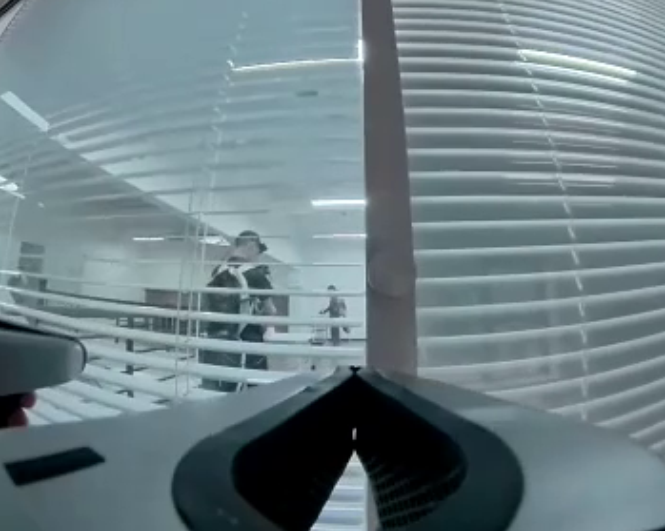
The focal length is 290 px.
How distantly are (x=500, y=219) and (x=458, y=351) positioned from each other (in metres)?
0.099

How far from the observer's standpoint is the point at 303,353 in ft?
0.709

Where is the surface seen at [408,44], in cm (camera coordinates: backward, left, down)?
(-21.4, -7.0, -20.4)

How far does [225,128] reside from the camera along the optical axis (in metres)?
0.260

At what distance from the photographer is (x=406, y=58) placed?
0.212 meters

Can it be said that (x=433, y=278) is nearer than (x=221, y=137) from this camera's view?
Yes

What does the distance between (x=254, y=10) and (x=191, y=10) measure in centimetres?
10.8

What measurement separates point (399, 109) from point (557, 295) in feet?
0.621

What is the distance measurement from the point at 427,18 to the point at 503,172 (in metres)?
0.183

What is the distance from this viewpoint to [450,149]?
0.647 ft

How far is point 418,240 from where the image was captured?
193 millimetres

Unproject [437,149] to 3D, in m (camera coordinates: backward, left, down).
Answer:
(-0.199, -0.080, -0.088)

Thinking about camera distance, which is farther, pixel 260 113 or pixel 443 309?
pixel 260 113

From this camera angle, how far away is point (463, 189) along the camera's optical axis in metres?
0.193

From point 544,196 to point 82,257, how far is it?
45.2cm

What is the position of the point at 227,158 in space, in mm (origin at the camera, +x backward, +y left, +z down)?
(-255, 101, -99)

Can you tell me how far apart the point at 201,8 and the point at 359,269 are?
41.1 cm

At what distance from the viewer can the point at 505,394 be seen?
0.579ft

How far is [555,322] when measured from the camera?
177 mm

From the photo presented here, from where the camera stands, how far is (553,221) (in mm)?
184

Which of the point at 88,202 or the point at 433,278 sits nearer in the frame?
the point at 433,278
